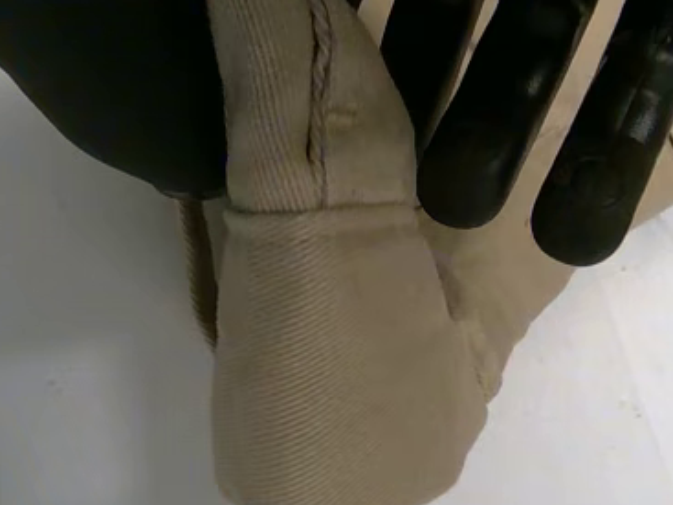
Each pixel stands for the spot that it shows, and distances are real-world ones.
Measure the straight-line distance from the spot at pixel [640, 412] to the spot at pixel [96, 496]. ~0.169 m
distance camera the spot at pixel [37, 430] Somewhere near 0.131 m.
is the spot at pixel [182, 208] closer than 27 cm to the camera Yep.
